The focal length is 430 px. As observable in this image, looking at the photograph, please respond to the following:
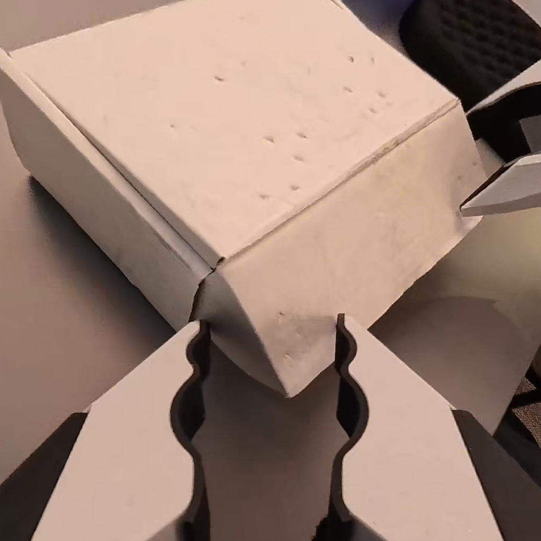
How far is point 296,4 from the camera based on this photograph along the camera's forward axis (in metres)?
0.22

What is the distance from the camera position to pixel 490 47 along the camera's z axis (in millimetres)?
341

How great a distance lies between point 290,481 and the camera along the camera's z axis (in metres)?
0.16

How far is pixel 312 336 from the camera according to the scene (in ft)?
0.48

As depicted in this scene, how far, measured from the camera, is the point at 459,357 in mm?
218

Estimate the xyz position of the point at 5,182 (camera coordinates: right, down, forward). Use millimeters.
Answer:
(-112, -33, 197)

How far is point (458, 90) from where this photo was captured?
322 millimetres

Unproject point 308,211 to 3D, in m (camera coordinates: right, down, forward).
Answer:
(0.013, -0.017, 0.151)

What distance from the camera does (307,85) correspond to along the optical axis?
0.19 m

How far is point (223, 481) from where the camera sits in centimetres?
15.4

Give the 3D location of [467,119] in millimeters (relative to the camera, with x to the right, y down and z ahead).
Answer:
(93, -65, 219)

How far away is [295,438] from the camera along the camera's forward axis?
0.17m
